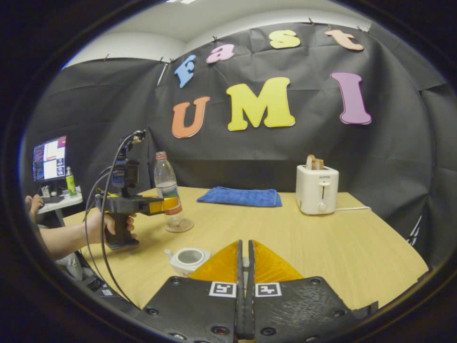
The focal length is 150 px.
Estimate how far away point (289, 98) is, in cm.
62.5
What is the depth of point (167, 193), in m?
0.361
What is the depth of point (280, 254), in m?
0.282
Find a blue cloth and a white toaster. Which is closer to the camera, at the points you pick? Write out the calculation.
Blue cloth: pixel (258, 198), depth ~ 63.4 cm
White toaster: pixel (317, 181), depth ~ 43.7 cm
Compare the depths: 43.7 < 63.4
Closer: white toaster
